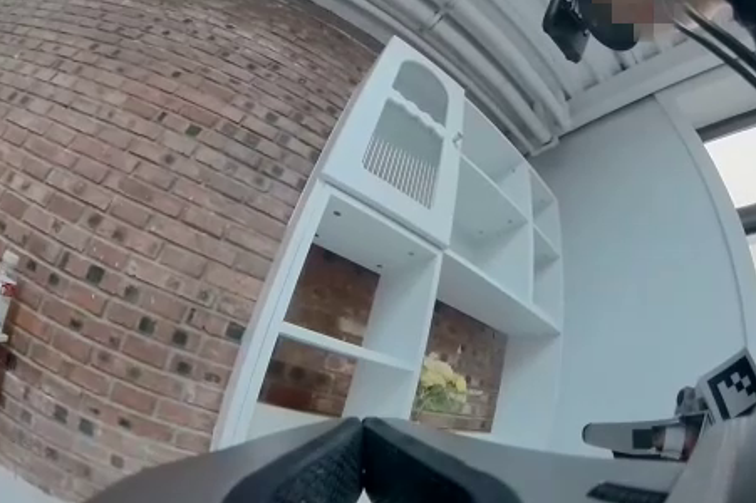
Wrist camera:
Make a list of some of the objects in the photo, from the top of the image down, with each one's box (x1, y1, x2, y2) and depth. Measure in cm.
1. white shelf cabinet: [215, 39, 563, 448]; 49.8 cm
2. yellow flower bouquet: [416, 354, 468, 414]; 60.5 cm

